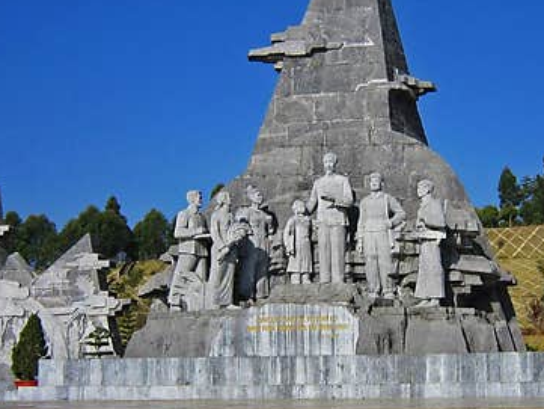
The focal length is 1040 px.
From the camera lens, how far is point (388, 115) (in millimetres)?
17160

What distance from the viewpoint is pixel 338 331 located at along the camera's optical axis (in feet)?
46.7

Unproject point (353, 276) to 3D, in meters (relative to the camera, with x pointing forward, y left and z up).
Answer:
(15.52, -1.21, -1.08)

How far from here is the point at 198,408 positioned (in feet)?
31.7

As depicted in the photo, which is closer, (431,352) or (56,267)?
(431,352)

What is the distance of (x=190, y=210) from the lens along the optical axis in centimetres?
1583

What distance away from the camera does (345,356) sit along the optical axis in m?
13.1

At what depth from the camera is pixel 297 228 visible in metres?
15.6

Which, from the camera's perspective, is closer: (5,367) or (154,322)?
(154,322)

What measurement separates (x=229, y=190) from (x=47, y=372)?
4.49 metres

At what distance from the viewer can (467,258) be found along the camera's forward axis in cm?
1513

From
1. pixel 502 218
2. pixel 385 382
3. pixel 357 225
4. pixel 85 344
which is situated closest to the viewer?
pixel 385 382

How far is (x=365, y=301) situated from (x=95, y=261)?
399 inches

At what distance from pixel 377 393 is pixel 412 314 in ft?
6.62

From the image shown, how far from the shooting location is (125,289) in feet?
188

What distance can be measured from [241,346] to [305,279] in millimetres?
1597

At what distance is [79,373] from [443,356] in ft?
16.2

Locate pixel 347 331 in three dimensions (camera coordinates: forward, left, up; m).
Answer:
(14.17, -1.03, -1.73)

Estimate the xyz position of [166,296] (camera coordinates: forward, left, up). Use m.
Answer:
(16.92, 1.69, -1.48)

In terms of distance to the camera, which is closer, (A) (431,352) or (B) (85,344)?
(A) (431,352)

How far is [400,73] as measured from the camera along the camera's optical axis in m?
18.1

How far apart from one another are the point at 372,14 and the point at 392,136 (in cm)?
238

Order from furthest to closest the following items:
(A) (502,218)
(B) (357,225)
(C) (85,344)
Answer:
(A) (502,218), (C) (85,344), (B) (357,225)
